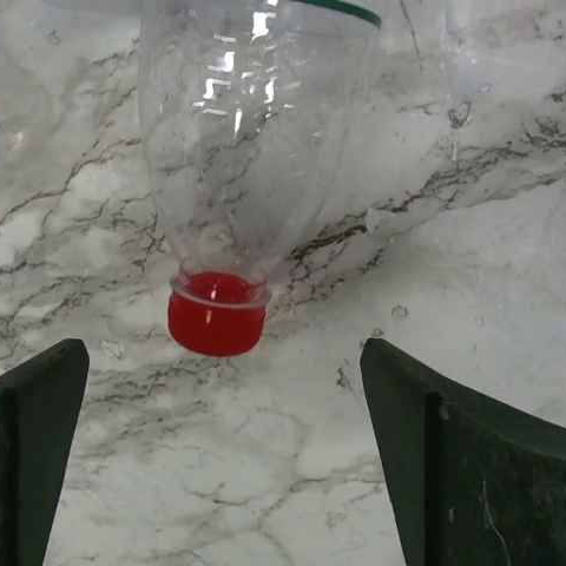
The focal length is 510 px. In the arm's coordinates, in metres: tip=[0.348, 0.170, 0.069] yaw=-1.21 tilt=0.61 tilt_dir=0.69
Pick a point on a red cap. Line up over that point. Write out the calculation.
Red cap: pixel (217, 313)
Spot straight below the gripper: (229, 336)
Offset right in the picture ~ -0.003 m
Offset up in the picture ~ 0.008 m
Picture right, in the arm's axes = (cos(yaw), sin(yaw)) = (cos(-1.21), sin(-1.21)) = (0.353, -0.936)
Picture up, in the arm's axes = (-sin(yaw), cos(yaw)) = (0.936, 0.353)
Move = offset right * picture right + offset up * picture up = -0.003 * (0.353, -0.936) + 0.008 * (0.936, 0.353) = (0.006, 0.006) m
Goal = tip + move = (0.348, 0.170) + (0.006, 0.006) = (0.354, 0.176) m
Length of the move = sqrt(0.006**2 + 0.006**2) = 0.008 m
Lined up to begin with (within 0.02 m)? 0.008 < 0.02, so yes
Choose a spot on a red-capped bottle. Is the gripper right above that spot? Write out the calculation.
Red-capped bottle: pixel (248, 117)
Spot straight below the gripper: (229, 336)
Offset right in the picture ~ -0.002 m
Offset up in the picture ~ 0.065 m
Picture right, in the arm's axes = (cos(yaw), sin(yaw)) = (cos(-1.21), sin(-1.21)) = (0.353, -0.936)
Picture up, in the arm's axes = (-sin(yaw), cos(yaw)) = (0.936, 0.353)
Move = offset right * picture right + offset up * picture up = -0.002 * (0.353, -0.936) + 0.065 * (0.936, 0.353) = (0.060, 0.025) m
Goal = tip + move = (0.348, 0.170) + (0.060, 0.025) = (0.408, 0.195) m
Length of the move = sqrt(0.060**2 + 0.025**2) = 0.065 m
Lined up (within 0.02 m)? 0.065 >= 0.02, so no
